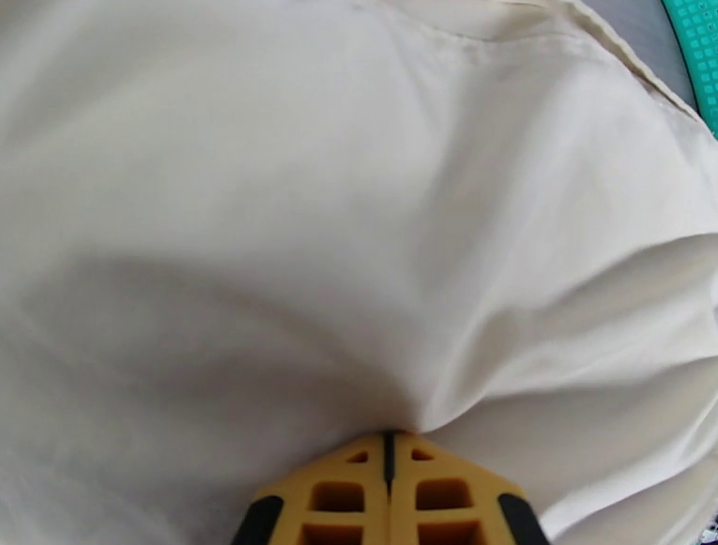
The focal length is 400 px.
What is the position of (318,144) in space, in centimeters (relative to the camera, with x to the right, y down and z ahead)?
(-0.9, -2.8, 8.5)

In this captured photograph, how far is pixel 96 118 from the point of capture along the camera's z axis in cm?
6.4

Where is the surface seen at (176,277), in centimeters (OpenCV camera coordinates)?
(-3.7, 0.1, 7.4)

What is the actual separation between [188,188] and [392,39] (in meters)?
0.066

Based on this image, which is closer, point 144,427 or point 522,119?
point 144,427

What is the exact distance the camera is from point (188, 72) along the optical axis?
0.072 m

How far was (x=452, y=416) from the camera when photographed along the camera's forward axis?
9.7 centimetres

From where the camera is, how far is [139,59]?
6.6cm

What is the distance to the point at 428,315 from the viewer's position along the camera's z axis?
0.091 m

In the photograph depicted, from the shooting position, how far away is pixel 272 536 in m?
0.051

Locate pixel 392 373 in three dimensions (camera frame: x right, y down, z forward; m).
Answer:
(0.008, 0.023, 0.089)

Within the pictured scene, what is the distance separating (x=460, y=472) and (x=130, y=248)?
80 mm

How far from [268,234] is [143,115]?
0.039 m

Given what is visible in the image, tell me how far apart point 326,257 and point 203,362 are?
35 millimetres

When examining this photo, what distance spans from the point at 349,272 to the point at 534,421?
3.04 inches

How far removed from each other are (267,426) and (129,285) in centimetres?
4.3

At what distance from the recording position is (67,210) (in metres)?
0.063

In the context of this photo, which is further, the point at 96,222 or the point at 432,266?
the point at 432,266

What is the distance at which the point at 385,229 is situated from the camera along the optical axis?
9.0 cm

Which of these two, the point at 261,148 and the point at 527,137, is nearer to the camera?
the point at 261,148

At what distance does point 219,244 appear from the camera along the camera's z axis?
0.249 ft
